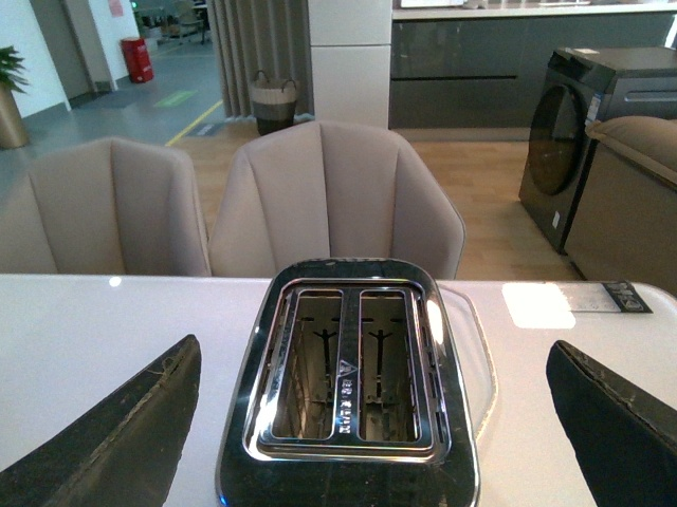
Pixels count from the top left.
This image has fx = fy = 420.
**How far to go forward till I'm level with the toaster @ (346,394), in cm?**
11.3

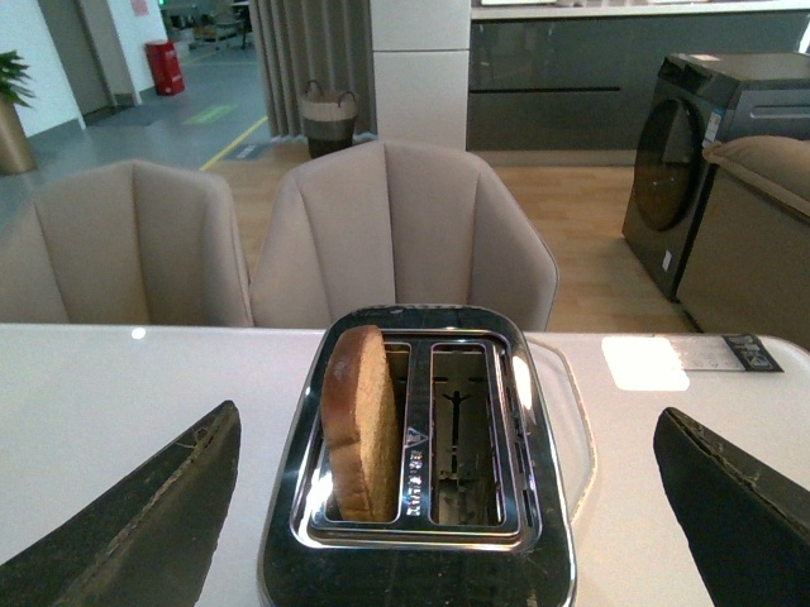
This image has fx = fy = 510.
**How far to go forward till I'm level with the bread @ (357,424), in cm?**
11.3

